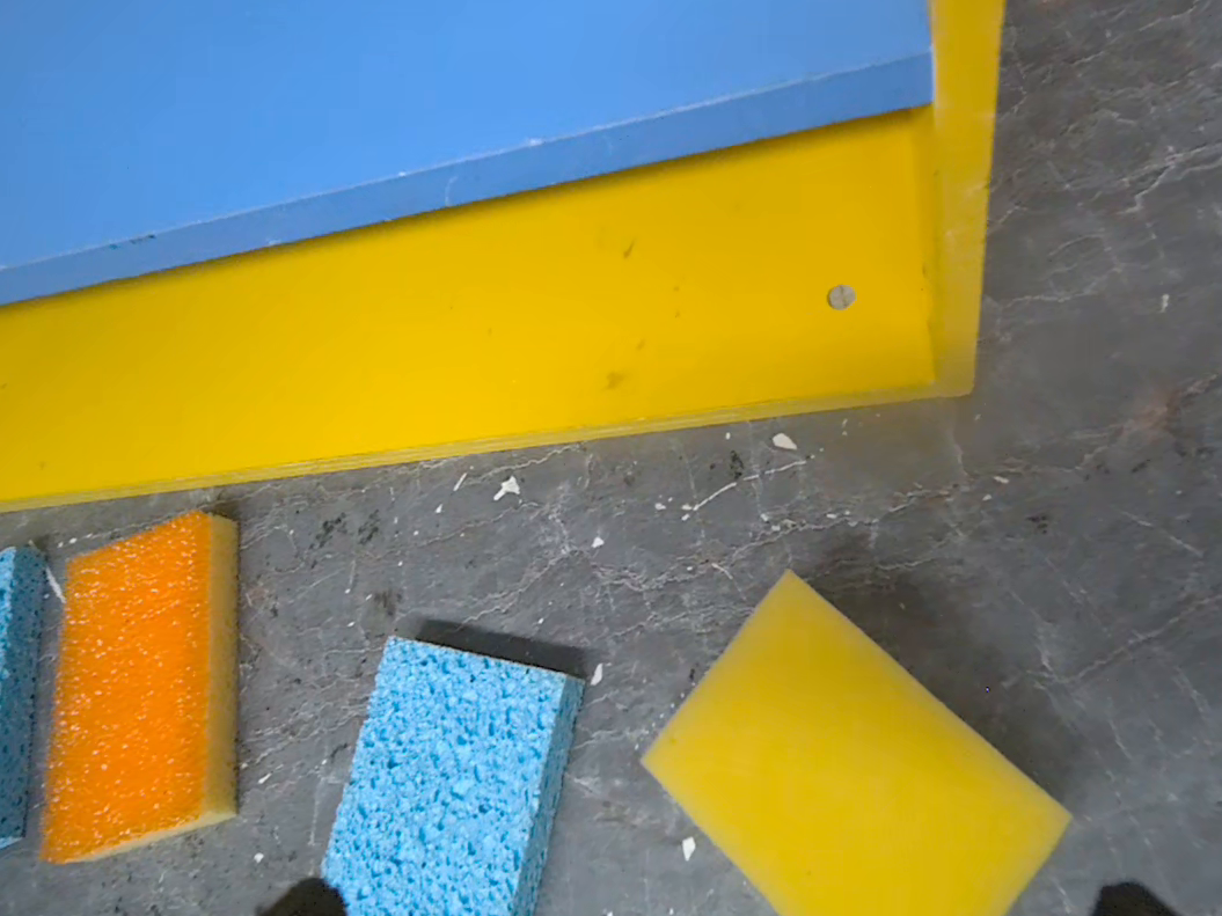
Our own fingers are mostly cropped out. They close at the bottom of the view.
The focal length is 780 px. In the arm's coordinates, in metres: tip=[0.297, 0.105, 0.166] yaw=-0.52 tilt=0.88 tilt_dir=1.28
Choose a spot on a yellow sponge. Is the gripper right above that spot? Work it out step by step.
Yellow sponge: pixel (888, 834)
Spot straight below the gripper: (839, 850)
Error right in the image ≈ 0.014 m
Error up in the image ≈ 0.004 m
Image right, in the arm's axes = (cos(yaw), sin(yaw)) = (cos(-0.52), sin(-0.52)) = (0.868, -0.497)
Image up, in the arm's axes = (-sin(yaw), cos(yaw)) = (0.497, 0.868)
Move = error right * image right + error up * image up = 0.014 * (0.868, -0.497) + 0.004 * (0.497, 0.868) = (0.014, -0.003) m
Goal = tip + move = (0.297, 0.105) + (0.014, -0.003) = (0.311, 0.102) m
Length of the move = sqrt(0.014^2 + (-0.003)^2) = 0.014 m
Lined up (within 0.02 m)? 0.014 < 0.02, so yes
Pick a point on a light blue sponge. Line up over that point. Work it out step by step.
Light blue sponge: pixel (433, 863)
Spot straight below the gripper: (839, 850)
Error right in the image ≈ -0.135 m
Error up in the image ≈ -0.005 m
Image right, in the arm's axes = (cos(yaw), sin(yaw)) = (cos(-0.52), sin(-0.52)) = (0.868, -0.497)
Image up, in the arm's axes = (-sin(yaw), cos(yaw)) = (0.497, 0.868)
Move = error right * image right + error up * image up = -0.135 * (0.868, -0.497) + (-0.005) * (0.497, 0.868) = (-0.120, 0.063) m
Goal = tip + move = (0.297, 0.105) + (-0.120, 0.063) = (0.177, 0.168) m
Length of the move = sqrt((-0.120)^2 + 0.063^2) = 0.136 m
Already lined up (within 0.02 m)? 0.136 >= 0.02, so no
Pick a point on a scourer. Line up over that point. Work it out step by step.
Scourer: pixel (139, 771)
Spot straight below the gripper: (839, 850)
Error right in the image ≈ -0.260 m
Error up in the image ≈ 0.023 m
Image right, in the arm's axes = (cos(yaw), sin(yaw)) = (cos(-0.52), sin(-0.52)) = (0.868, -0.497)
Image up, in the arm's axes = (-sin(yaw), cos(yaw)) = (0.497, 0.868)
Move = error right * image right + error up * image up = -0.260 * (0.868, -0.497) + 0.023 * (0.497, 0.868) = (-0.214, 0.149) m
Goal = tip + move = (0.297, 0.105) + (-0.214, 0.149) = (0.083, 0.254) m
Length of the move = sqrt((-0.214)^2 + 0.149^2) = 0.261 m
Already lined up (within 0.02 m)? 0.261 >= 0.02, so no
